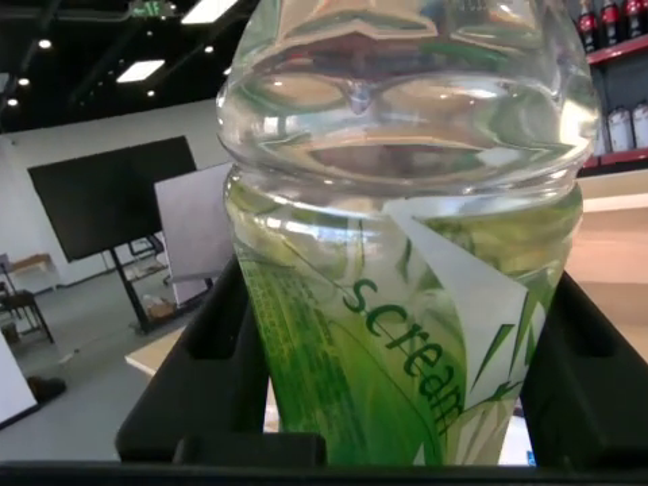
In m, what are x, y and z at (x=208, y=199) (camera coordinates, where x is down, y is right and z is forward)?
(-0.125, -0.328, 1.290)

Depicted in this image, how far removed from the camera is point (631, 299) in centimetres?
62.9

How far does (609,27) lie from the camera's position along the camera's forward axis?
168.1cm

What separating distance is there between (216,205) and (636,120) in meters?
1.720

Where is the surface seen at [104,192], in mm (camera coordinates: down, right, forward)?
(-403, -1741, 3641)

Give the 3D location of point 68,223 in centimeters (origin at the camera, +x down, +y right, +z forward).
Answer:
(-14.8, -193.9, 349.4)

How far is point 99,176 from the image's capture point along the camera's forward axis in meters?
3.623

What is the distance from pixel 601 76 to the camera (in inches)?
74.78

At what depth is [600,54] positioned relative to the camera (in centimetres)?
171.9

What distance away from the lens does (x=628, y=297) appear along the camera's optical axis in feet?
2.086

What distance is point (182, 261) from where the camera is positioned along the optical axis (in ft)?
4.173

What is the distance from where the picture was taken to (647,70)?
1.774 m

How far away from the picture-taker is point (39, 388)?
11.215 feet

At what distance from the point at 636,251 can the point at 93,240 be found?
3712mm
